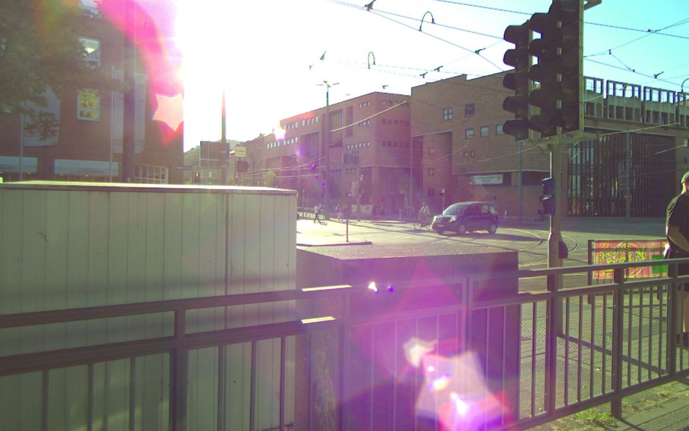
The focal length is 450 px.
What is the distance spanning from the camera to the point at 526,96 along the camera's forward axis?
16.7 ft

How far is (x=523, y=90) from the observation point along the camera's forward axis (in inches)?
205

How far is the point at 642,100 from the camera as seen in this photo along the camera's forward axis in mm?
72136

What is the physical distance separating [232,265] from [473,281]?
574cm

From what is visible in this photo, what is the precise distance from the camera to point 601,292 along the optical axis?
26.5 feet

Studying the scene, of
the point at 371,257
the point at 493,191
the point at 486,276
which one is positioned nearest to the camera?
the point at 486,276

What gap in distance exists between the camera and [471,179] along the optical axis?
68.6 metres

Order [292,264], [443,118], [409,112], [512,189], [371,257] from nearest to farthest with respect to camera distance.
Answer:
[292,264] → [371,257] → [512,189] → [443,118] → [409,112]

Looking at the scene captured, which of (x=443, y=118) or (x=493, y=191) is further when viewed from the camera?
(x=443, y=118)

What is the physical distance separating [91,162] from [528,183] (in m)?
55.1

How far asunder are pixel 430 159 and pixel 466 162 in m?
6.91

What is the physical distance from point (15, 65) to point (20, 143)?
394 inches

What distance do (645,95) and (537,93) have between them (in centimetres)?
8357

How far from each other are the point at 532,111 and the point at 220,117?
2929 cm

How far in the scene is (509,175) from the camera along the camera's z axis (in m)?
64.0

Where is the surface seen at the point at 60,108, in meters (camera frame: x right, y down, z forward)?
(-15.50, -5.60, 23.97)

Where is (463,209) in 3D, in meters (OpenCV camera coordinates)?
(7.02, -0.37, 26.96)

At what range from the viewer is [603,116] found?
2764 inches

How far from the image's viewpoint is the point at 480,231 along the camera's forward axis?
24405 millimetres

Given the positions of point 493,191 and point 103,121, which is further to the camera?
point 493,191

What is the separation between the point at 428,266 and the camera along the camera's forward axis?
11199mm

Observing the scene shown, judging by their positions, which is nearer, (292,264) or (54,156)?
(292,264)

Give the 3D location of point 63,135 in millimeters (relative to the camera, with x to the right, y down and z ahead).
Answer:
(-15393, -4187, 24122)
